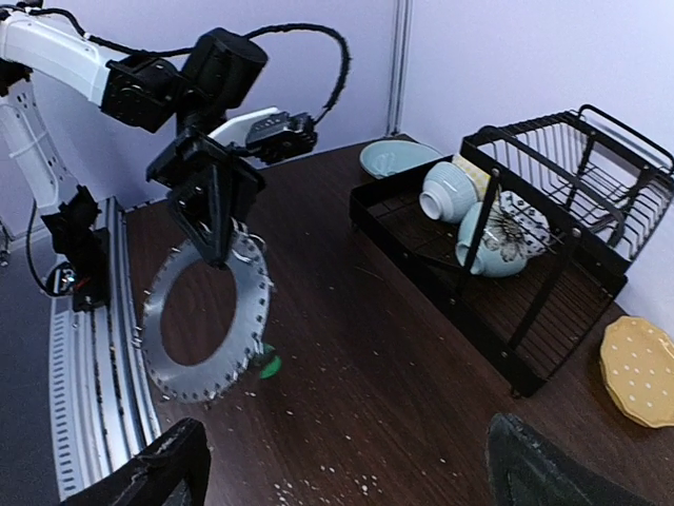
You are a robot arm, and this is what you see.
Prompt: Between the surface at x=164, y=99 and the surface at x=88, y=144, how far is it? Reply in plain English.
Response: The surface at x=88, y=144 and the surface at x=164, y=99 sit about 44.4 centimeters from each other.

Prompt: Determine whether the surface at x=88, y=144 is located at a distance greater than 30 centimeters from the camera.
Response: Yes

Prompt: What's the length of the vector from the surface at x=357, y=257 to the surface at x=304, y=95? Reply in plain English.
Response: The distance from the surface at x=357, y=257 to the surface at x=304, y=95 is 42.3 centimeters.

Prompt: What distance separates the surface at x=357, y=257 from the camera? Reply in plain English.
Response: In camera coordinates, the surface at x=357, y=257 has a depth of 55.9 centimeters.

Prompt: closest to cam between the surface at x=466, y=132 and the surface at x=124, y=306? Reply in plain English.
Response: Comparing how far the surface at x=466, y=132 and the surface at x=124, y=306 are from the camera, the nearer is the surface at x=124, y=306.

